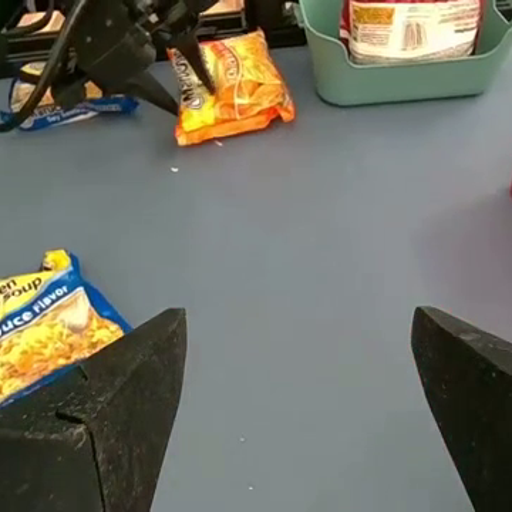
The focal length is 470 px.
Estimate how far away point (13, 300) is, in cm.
29.6
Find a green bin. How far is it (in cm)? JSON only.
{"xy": [353, 84], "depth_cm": 44.3}
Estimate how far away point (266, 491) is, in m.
0.253
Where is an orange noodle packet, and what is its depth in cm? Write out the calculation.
Location: (236, 111)
Edges: (217, 42), (237, 132)
Size in pixels = √((237 − 217)² + (132 − 42)²) = 92 px
Physical size ≈ 9.1 cm
Distance = focal length × physical size / size in pixels = 470 × 9.1 / 92 = 46.5 cm
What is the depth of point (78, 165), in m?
0.441
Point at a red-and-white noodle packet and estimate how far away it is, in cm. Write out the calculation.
Location: (394, 30)
Edges: (340, 32), (478, 32)
Size in pixels = 478 − 340 = 138 px
Physical size ≈ 12.3 cm
Distance = focal length × physical size / size in pixels = 470 × 12.3 / 138 = 41.9 cm
